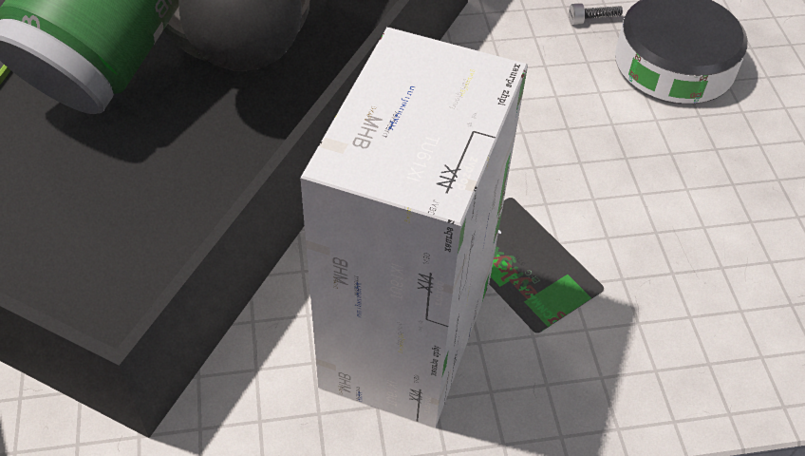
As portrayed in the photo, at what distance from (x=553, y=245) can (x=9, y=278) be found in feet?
1.044

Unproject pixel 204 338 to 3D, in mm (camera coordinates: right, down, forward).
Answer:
(-105, 59, 503)

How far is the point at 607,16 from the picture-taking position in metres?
0.696

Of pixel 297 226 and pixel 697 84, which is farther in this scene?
pixel 697 84

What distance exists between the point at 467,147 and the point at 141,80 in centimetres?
33.8

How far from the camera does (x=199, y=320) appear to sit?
0.489 meters

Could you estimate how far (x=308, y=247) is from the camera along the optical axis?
408 mm

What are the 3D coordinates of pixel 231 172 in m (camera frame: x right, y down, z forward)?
(-0.108, -0.035, 0.596)

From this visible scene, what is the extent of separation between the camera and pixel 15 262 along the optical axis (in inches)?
21.60

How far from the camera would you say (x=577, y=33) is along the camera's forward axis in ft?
2.273

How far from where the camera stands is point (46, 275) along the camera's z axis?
54.4cm

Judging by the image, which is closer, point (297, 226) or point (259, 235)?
point (259, 235)

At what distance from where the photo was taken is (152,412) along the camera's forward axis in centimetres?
47.9

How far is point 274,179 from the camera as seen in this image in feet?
1.667

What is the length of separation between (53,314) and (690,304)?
0.363 meters

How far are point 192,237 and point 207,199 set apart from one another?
0.099ft

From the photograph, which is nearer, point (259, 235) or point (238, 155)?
point (259, 235)
